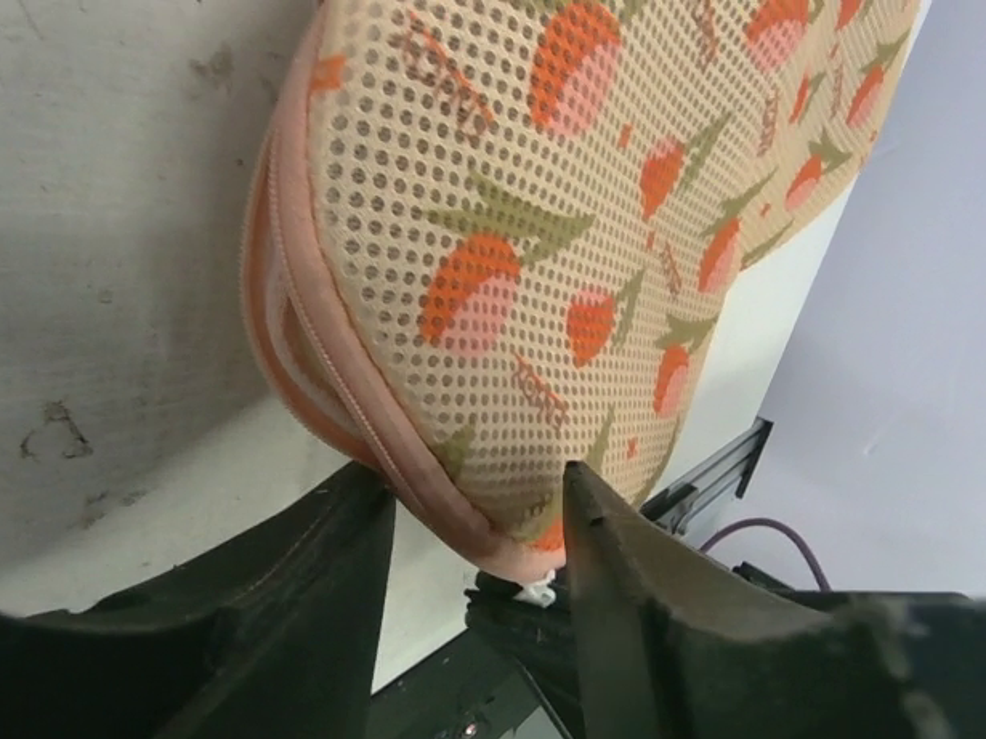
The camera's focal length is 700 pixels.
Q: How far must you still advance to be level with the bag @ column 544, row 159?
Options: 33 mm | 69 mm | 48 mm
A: 33 mm
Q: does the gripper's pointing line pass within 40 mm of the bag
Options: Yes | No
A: No
